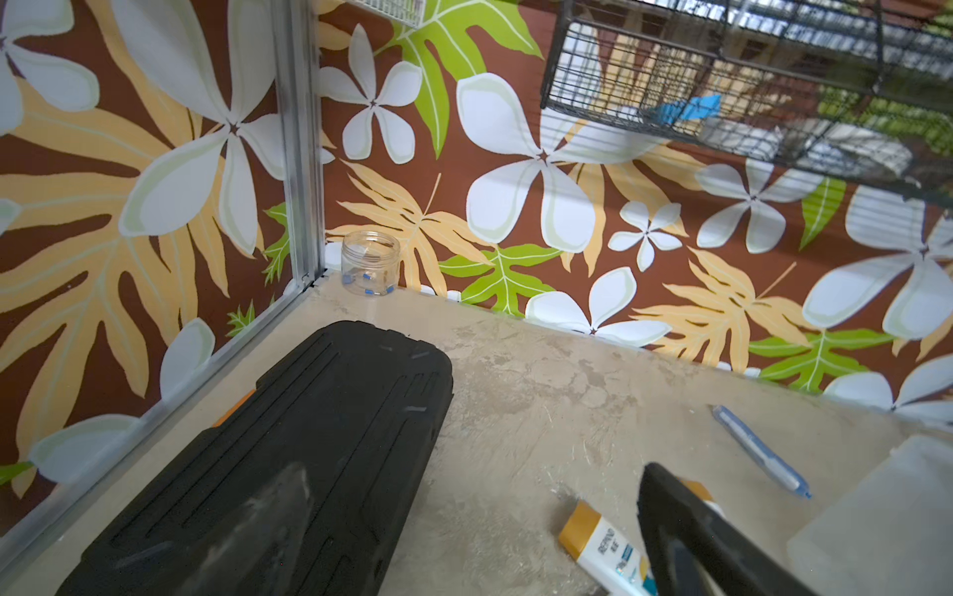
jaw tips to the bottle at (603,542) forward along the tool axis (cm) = 8.6
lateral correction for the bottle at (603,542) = right
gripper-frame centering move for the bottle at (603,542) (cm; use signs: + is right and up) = 9.9, -18.5
